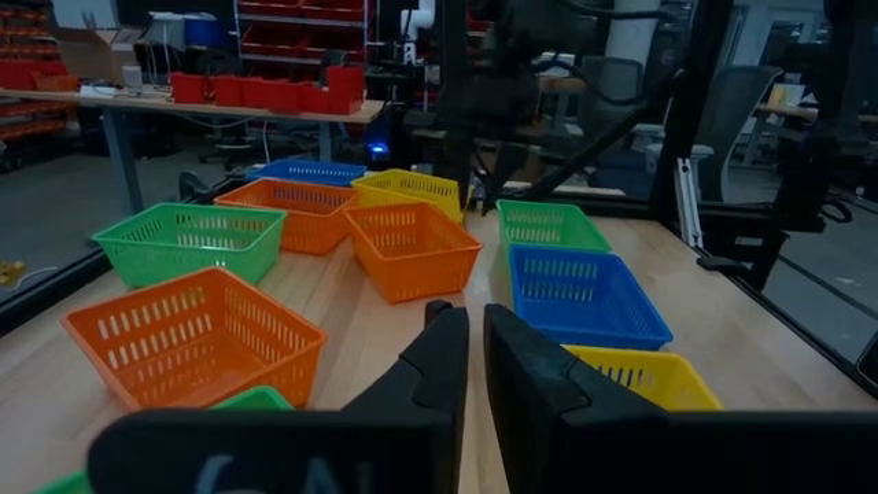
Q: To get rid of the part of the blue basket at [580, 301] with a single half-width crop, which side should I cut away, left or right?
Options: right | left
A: right
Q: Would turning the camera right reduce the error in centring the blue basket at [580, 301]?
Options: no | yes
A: yes
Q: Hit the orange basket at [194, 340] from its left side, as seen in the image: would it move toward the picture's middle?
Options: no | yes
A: yes
